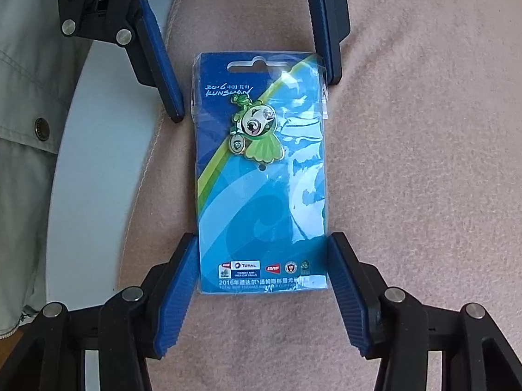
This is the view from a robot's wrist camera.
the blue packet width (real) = 0.050 metres.
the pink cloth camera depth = 0.115 metres.
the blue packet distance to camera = 0.112 metres.
